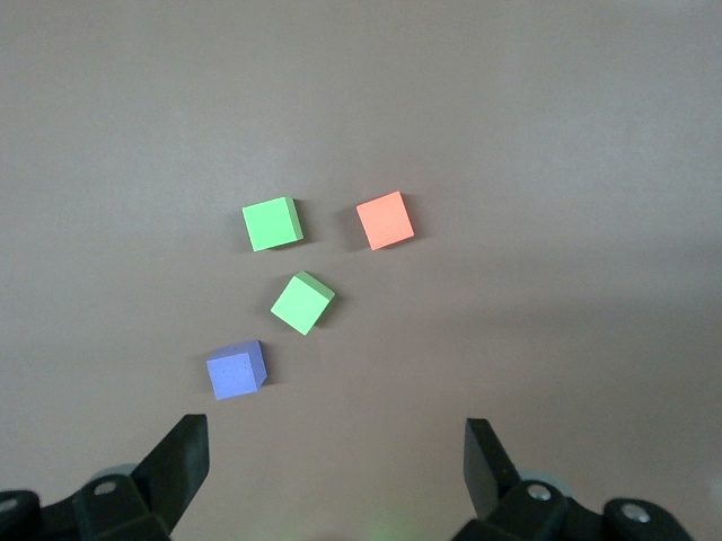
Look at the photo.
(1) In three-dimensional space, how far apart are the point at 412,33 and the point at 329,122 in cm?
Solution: Approximately 16.6 cm.
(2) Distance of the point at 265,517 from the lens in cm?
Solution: Approximately 71.1 cm.
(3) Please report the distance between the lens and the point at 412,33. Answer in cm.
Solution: Approximately 60.2 cm.
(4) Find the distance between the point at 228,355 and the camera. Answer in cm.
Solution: Approximately 61.9 cm.
